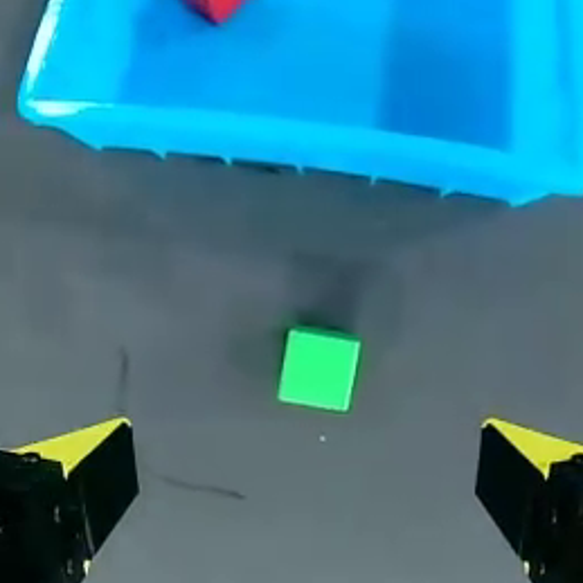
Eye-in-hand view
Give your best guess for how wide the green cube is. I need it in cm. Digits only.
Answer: 2.9
